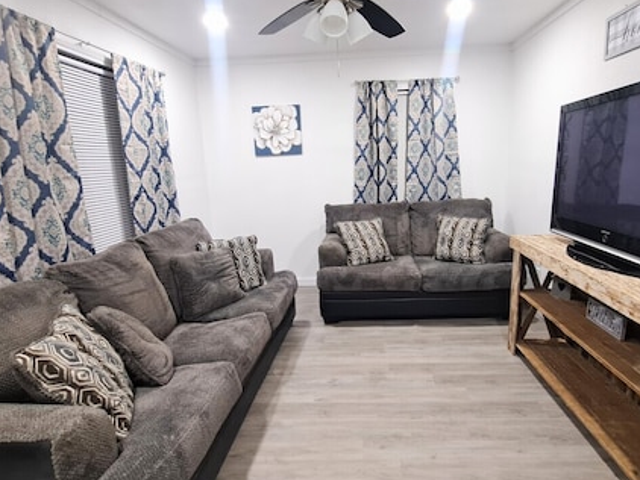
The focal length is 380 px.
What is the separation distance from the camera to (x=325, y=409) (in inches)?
86.0

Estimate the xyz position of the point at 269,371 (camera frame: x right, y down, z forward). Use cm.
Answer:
(-32, 88, 261)

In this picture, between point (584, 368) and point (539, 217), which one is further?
point (539, 217)

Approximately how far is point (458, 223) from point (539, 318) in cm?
107

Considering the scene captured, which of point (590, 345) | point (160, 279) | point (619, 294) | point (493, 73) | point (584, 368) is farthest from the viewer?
point (493, 73)

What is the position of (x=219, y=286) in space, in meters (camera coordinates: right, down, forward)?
(-0.64, 0.31, 2.61)

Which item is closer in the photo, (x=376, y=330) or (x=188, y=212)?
(x=376, y=330)

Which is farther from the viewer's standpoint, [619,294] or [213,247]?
[213,247]

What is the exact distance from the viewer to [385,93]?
153 inches

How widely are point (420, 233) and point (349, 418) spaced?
2.11 metres

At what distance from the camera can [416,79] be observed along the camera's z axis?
3.84 meters

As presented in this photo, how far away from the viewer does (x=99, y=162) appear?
2982 mm

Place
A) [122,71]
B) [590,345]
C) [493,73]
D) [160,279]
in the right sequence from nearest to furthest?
[590,345] < [160,279] < [122,71] < [493,73]

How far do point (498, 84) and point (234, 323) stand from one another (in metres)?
3.49

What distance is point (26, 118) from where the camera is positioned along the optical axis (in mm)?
2191

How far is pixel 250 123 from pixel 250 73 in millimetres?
514

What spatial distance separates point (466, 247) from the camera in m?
3.27

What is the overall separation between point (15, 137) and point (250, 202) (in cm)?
248

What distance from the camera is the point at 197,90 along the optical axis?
4.31 m

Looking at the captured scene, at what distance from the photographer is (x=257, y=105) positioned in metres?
4.21

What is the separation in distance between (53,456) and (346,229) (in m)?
2.69

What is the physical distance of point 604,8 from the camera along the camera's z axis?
88.4 inches

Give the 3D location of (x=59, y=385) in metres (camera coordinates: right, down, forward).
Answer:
(-0.87, 0.50, 1.42)
